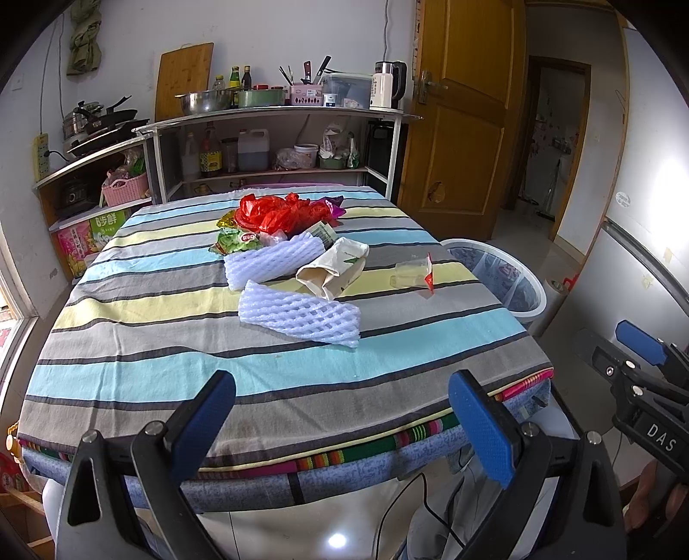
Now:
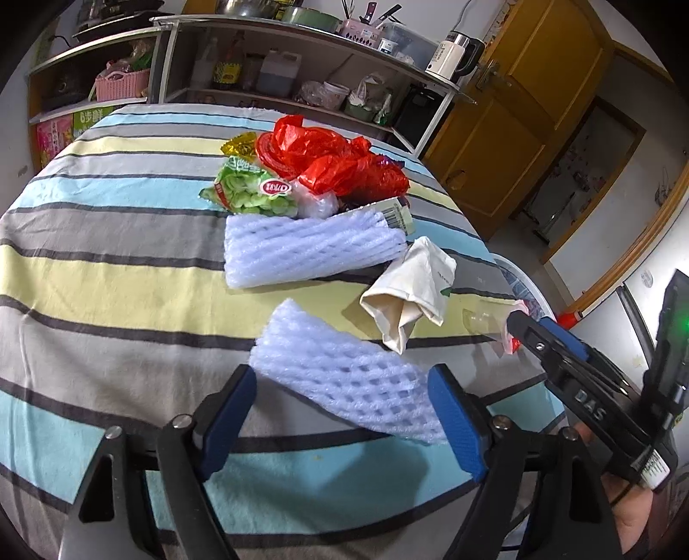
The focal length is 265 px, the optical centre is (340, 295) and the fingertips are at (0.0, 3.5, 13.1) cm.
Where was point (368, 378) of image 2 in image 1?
[292, 307]
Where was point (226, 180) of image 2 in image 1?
[221, 240]
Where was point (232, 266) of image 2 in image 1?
[229, 279]
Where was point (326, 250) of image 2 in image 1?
[274, 259]
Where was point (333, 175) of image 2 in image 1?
[276, 221]
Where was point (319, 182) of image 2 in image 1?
[268, 227]
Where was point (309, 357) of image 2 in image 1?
[259, 302]
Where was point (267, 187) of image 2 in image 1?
[243, 238]
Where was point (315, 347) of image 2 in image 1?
[261, 296]
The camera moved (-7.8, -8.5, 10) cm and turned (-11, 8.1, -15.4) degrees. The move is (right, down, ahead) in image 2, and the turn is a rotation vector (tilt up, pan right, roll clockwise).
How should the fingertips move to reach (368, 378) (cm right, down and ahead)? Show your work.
Same point in image 1: (292, 307)
Lens distortion: small
With the camera's turn undone = (292, 307) rotated by (11, -8.1, 15.4) degrees = (257, 237)
Shift in y = 237 - 378 = -141 px
Pixels from centre = 237 - 295 = -58 px
Depth = (focal length * move down - pixels from centre * move ahead) / shift = (265 * (-8.5) - (-58) * 10) / (-141) = (-2252.5 - (-580)) / (-141) = -1672.5 / (-141) = 11.9 cm
Right of the camera = (x - centre x) * depth / focal length = (368 - 340) * 11.9 / 265 = 1.3 cm
Down from the camera = (y - centre y) * depth / focal length = (378 - 295) * 11.9 / 265 = 3.7 cm
From the fingertips = (right, down, depth) - fingertips = (1.3, 3.7, 11.9) - (0.0, 3.5, 13.1) = (1.3, 0.2, -1.2) cm
If I closed now, would that point be between the fingertips? yes
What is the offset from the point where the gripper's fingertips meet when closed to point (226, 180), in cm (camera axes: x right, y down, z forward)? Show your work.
Same point in image 1: (221, 240)
Lens distortion: large, but it mostly cancels out here
With the camera's turn undone = (221, 240) rotated by (11, -8.1, 15.4) degrees = (191, 137)
Shift in y = 137 - 180 = -43 px
Pixels from centre = 137 - 295 = -158 px
Depth = (focal length * move down - pixels from centre * move ahead) / shift = (265 * (-8.5) - (-158) * 10) / (-43) = (-2252.5 - (-1580)) / (-43) = -672.5 / (-43) = 15.6 cm
Right of the camera ~ -7.8 cm
Down from the camera ~ -7.8 cm
From the fingertips = (right, down, depth) - fingertips = (-7.8, -7.8, 15.6) - (0.0, 3.5, 13.1) = (-7.8, -11.3, 2.5) cm
If I closed now, would that point be between the fingertips? no
